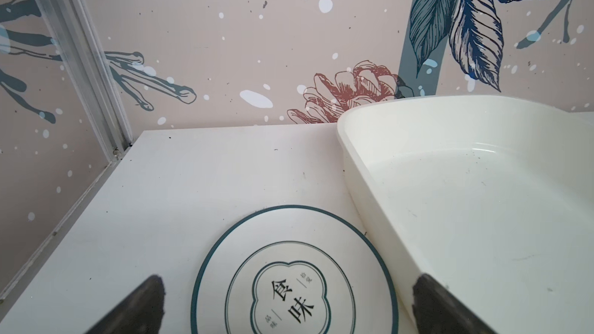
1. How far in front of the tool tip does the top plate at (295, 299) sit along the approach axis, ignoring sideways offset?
0.087 m or so.
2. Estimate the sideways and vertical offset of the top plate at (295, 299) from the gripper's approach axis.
It's 0.009 m right and 0.140 m down.
